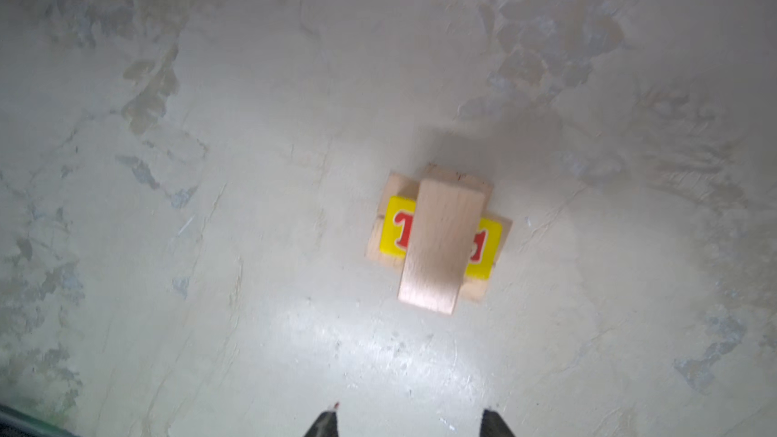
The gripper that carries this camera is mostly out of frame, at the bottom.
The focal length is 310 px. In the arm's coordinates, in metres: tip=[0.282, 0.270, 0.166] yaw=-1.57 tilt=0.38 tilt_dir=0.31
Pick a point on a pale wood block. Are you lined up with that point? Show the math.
Pale wood block: at (449, 209)
Going straight down, the gripper lands at: (429, 304)
Offset right in the picture ≈ 0.013 m
Offset up in the picture ≈ 0.066 m
Picture right, in the arm's axes = (cos(yaw), sin(yaw)) = (cos(-1.57), sin(-1.57)) = (0.001, -1.000)
Picture up, in the arm's axes = (-sin(yaw), cos(yaw)) = (1.000, 0.001)
Move = offset right * picture right + offset up * picture up = 0.013 * (0.001, -1.000) + 0.066 * (1.000, 0.001) = (0.066, -0.013) m
Target = tip + move = (0.282, 0.270) + (0.066, -0.013) = (0.348, 0.257) m
Length of the move = sqrt(0.066^2 + (-0.013)^2) = 0.067 m
Lined up (within 0.02 m)? 0.067 >= 0.02, so no
